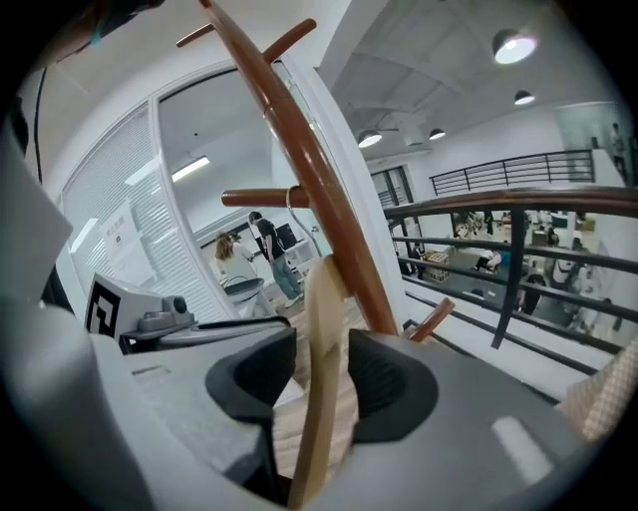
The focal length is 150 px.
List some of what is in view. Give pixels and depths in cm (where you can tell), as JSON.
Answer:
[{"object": "black railing", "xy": [519, 201]}, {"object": "peg", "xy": [254, 199], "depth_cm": 13.4}]

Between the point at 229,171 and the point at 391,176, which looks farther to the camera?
the point at 391,176

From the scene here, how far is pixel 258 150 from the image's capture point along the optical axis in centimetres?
319.7

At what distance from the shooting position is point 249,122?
220.1cm

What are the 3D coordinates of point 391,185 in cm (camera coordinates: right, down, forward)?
(271.5, -264.4, 512.1)

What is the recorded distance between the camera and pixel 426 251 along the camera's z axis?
19.607ft

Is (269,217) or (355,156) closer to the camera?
(355,156)

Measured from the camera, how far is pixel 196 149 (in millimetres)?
2085

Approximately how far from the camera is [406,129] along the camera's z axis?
107.54 inches

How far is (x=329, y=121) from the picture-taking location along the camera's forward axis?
74.7 cm

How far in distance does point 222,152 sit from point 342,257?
3.979 meters

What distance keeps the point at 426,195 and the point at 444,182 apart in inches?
39.35

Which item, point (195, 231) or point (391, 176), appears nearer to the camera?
point (195, 231)

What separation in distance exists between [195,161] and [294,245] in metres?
2.388

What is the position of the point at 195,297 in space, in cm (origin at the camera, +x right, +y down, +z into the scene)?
(-69.1, 24.1, 68.4)

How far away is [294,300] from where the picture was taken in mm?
2711

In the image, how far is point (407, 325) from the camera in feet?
3.770

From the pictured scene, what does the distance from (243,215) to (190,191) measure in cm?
153.4
